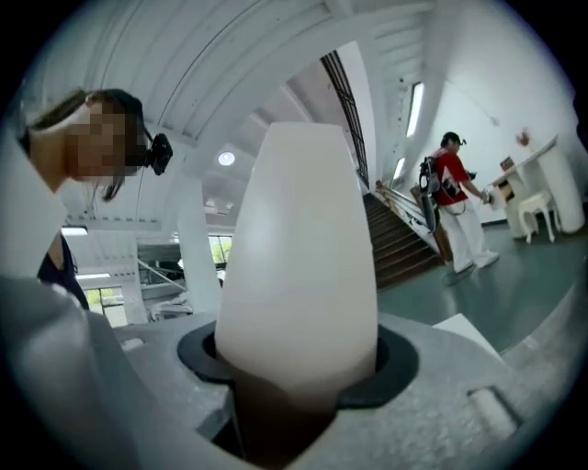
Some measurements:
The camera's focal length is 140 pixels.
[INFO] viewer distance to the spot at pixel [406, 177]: 420 centimeters
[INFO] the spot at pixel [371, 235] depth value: 340 centimeters
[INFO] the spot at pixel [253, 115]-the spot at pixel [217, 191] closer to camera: the spot at pixel [253, 115]
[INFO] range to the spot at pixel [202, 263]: 119 centimeters
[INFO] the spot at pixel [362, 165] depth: 478 centimeters
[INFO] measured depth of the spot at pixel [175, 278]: 113 centimeters
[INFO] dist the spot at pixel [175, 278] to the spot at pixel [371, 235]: 398 centimeters
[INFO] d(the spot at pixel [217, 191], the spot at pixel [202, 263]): 693 centimeters
